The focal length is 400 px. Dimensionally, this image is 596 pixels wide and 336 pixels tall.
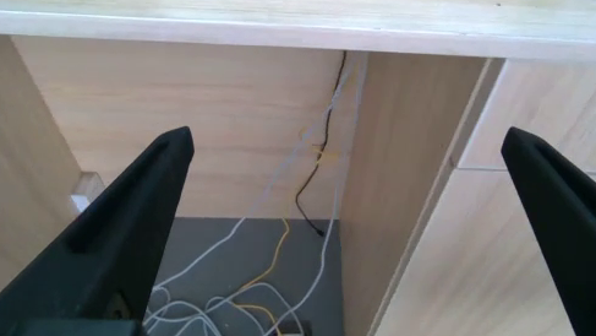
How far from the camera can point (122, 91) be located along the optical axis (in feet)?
2.960

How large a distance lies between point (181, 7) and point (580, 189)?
28.2cm

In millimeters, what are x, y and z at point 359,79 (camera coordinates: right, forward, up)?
(130, 847, 188)

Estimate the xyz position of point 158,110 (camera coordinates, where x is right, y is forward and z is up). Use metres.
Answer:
(-0.324, 0.946, 0.131)

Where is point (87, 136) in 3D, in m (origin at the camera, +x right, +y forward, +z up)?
(-0.517, 1.008, 0.076)

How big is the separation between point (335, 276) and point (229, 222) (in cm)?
35.7

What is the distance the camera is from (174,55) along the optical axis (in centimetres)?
83.1

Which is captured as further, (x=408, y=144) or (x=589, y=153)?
(x=408, y=144)

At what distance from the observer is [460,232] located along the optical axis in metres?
0.489

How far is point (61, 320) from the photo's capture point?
6.7 centimetres

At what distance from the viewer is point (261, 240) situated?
47.08 inches

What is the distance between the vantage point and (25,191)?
2.861ft

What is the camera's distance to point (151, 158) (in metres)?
0.111

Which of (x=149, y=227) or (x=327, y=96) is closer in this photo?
(x=149, y=227)

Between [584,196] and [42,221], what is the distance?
3.470ft

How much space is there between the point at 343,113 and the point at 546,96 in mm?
599

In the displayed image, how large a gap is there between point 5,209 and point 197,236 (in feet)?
1.611

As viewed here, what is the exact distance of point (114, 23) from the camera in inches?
11.50

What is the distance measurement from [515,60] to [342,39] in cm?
14.3

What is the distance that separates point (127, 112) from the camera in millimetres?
948

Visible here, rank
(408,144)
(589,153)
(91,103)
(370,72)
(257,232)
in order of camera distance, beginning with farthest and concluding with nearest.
(257,232)
(91,103)
(370,72)
(408,144)
(589,153)

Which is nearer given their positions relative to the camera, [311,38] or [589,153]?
[311,38]

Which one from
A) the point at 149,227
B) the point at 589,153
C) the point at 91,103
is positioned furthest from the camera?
the point at 91,103
